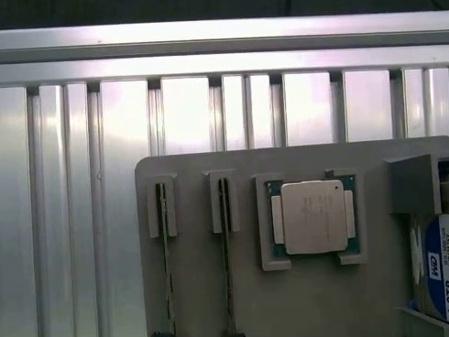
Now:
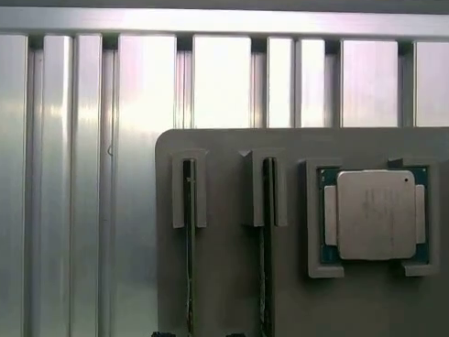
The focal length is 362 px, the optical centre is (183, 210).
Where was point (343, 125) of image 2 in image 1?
[287, 141]
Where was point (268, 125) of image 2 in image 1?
[226, 146]
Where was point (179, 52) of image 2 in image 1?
[150, 91]
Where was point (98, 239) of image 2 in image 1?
[93, 249]
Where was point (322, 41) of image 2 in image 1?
[266, 76]
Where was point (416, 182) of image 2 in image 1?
[345, 189]
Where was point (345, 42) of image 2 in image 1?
[286, 75]
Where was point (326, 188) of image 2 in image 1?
[273, 197]
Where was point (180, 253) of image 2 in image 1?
[160, 256]
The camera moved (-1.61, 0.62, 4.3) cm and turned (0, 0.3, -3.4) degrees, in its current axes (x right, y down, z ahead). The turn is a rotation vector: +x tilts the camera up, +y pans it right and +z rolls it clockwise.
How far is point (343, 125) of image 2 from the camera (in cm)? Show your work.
Same point in image 1: (287, 141)
Lens distortion: small
Corrected for the turn = (287, 141) rotated by (0, -0.3, 3.4) degrees = (289, 147)
Parallax in x = 289 − 343 = -54 px
Pixels from centre = 289 − 183 = 106 px
Depth = (focal length × move right − pixels from centre × move ahead) / parallax = (362 × (-1.61) − 106 × 4.3) / (-54) = (-582.82 − 455.8) / (-54) = -1038.62 / (-54) = 19.2 cm
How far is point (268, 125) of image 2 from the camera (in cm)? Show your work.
Same point in image 1: (226, 146)
Lens distortion: small
Corrected for the turn = (226, 146) rotated by (0, -0.3, 3.4) degrees = (228, 149)
Parallax in x = 228 − 268 = -40 px
Pixels from centre = 228 − 183 = 45 px
Depth = (focal length × move right − pixels from centre × move ahead) / parallax = (362 × (-1.61) − 45 × 4.3) / (-40) = (-582.82 − 193.5) / (-40) = -776.32 / (-40) = 19.4 cm
